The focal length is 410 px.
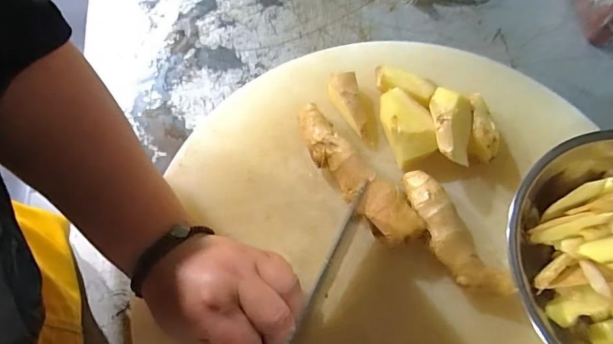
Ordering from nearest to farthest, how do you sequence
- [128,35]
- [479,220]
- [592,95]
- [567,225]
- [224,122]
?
[567,225] < [479,220] < [224,122] < [592,95] < [128,35]

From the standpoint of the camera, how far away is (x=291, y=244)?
1.093ft

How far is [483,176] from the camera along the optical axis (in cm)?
34.3

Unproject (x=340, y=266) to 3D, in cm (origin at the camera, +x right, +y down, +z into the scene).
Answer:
(2.5, 7.2, 30.9)

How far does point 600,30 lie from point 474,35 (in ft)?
0.406

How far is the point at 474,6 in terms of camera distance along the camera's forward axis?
463mm

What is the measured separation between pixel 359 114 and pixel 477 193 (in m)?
0.117

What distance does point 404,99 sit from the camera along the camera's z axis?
335mm

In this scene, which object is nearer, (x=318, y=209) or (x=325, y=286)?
(x=325, y=286)

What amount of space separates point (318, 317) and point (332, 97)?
0.607 feet

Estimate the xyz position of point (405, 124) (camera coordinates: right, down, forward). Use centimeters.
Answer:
(8.0, -3.9, 33.1)

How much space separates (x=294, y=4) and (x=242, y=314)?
362mm

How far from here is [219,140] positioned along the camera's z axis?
14.35 inches

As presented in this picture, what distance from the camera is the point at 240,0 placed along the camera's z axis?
1.587 feet

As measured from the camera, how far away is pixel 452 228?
0.305 meters

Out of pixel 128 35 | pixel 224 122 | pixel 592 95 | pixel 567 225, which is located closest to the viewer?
pixel 567 225

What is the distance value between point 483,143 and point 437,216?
71mm

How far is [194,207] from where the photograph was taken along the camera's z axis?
13.40 inches

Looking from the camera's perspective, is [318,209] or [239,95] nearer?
[318,209]

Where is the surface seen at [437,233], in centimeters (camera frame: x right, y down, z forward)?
(9.8, 4.6, 30.5)

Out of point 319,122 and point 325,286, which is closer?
point 325,286

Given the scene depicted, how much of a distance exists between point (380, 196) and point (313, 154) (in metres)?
0.065

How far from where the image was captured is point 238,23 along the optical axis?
18.60 inches
